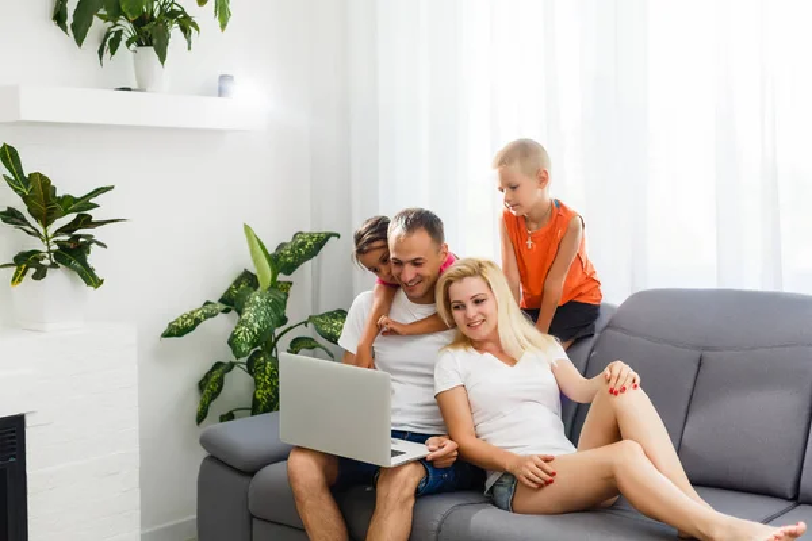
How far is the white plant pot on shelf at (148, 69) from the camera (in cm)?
339.1
